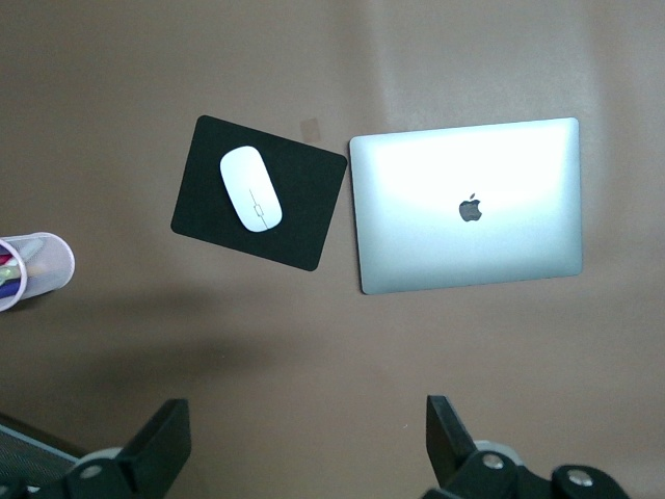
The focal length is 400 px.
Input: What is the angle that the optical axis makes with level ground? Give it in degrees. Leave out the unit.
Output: 84
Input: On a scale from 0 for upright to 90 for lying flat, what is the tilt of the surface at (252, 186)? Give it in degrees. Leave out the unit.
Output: 85
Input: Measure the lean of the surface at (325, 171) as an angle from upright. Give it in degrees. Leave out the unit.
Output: 89
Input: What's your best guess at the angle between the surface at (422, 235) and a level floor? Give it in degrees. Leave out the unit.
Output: 1
